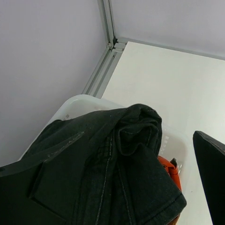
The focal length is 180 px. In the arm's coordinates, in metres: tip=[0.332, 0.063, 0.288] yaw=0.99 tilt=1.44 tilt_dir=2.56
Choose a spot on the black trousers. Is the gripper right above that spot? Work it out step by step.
Black trousers: pixel (103, 178)
Spot straight below the gripper: (140, 169)
Offset right in the picture ≈ -0.044 m
Offset up in the picture ≈ -0.013 m
Picture right, in the arm's axes = (cos(yaw), sin(yaw)) = (cos(0.99), sin(0.99)) = (0.549, 0.836)
Picture up, in the arm's axes = (-sin(yaw), cos(yaw)) = (-0.836, 0.549)
Move = offset right × picture right + offset up × picture up = -0.044 × (0.549, 0.836) + (-0.013) × (-0.836, 0.549) = (-0.013, -0.044) m
Target = tip + move = (0.332, 0.063) + (-0.013, -0.044) = (0.319, 0.019) m
Distance to move = √((-0.013)² + (-0.044)²) = 0.046 m
Lined up (within 0.02 m)? 0.046 ≥ 0.02, so no
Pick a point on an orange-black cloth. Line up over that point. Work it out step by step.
Orange-black cloth: pixel (167, 166)
Spot straight below the gripper: (140, 169)
Offset right in the picture ≈ 0.036 m
Offset up in the picture ≈ 0.009 m
Picture right, in the arm's axes = (cos(yaw), sin(yaw)) = (cos(0.99), sin(0.99)) = (0.549, 0.836)
Picture up, in the arm's axes = (-sin(yaw), cos(yaw)) = (-0.836, 0.549)
Move = offset right × picture right + offset up × picture up = 0.036 × (0.549, 0.836) + 0.009 × (-0.836, 0.549) = (0.012, 0.035) m
Target = tip + move = (0.332, 0.063) + (0.012, 0.035) = (0.344, 0.098) m
Distance to move = √(0.012² + 0.035²) = 0.037 m
Already lined up (within 0.02 m)? 0.037 ≥ 0.02, so no
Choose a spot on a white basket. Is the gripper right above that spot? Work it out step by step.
White basket: pixel (80, 100)
Spot straight below the gripper: (140, 169)
Offset right in the picture ≈ -0.120 m
Offset up in the picture ≈ 0.151 m
Picture right, in the arm's axes = (cos(yaw), sin(yaw)) = (cos(0.99), sin(0.99)) = (0.549, 0.836)
Picture up, in the arm's axes = (-sin(yaw), cos(yaw)) = (-0.836, 0.549)
Move = offset right × picture right + offset up × picture up = -0.120 × (0.549, 0.836) + 0.151 × (-0.836, 0.549) = (-0.192, -0.017) m
Target = tip + move = (0.332, 0.063) + (-0.192, -0.017) = (0.140, 0.046) m
Distance to move = √((-0.192)² + (-0.017)²) = 0.193 m
Lined up (within 0.02 m)? 0.193 ≥ 0.02, so no
